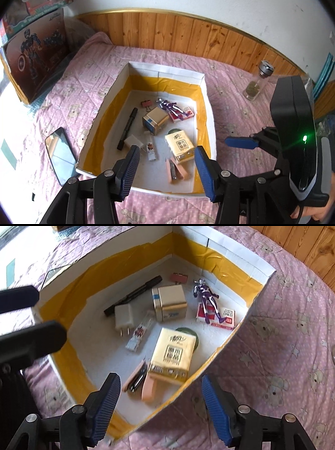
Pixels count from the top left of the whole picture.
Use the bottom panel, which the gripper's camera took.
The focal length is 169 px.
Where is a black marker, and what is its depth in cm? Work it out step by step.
Position in the image: (133, 296)
Edges: (105, 314), (161, 276)
Size in pixels = √((161 − 105)² + (314 − 276)²) = 68 px
True size ≈ 13.2 cm
Distance = focal length × true size ÷ size in pixels = 169 × 13.2 ÷ 68 = 32.8 cm
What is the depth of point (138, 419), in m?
0.228
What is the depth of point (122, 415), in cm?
23.1
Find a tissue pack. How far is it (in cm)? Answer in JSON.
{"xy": [174, 352], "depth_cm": 23.0}
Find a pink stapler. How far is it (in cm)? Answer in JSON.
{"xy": [149, 390], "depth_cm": 22.5}
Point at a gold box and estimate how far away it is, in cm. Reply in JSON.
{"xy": [169, 301], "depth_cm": 25.9}
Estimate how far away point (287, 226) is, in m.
0.339
